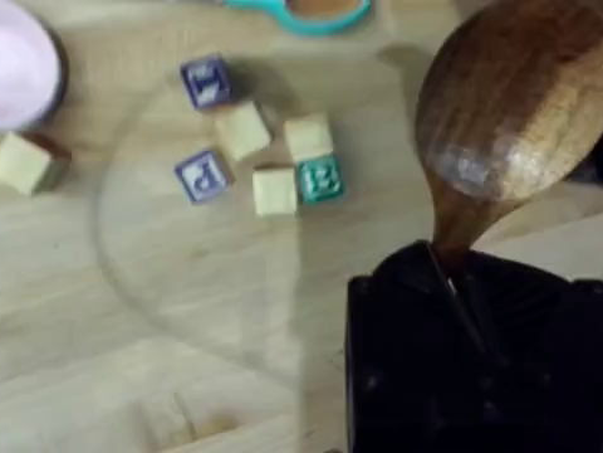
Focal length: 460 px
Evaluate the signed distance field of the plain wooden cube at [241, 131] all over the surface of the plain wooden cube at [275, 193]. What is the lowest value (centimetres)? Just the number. 1.2
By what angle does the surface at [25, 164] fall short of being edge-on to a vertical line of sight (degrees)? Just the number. 87
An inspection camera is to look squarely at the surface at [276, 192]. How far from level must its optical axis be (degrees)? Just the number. 87
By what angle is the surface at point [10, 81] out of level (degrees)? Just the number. 5
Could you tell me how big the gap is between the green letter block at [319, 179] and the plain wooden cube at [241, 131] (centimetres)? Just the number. 2.6
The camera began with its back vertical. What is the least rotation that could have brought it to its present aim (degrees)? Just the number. 82
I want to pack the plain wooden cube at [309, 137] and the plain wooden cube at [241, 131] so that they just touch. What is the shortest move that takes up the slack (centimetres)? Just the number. 0.9
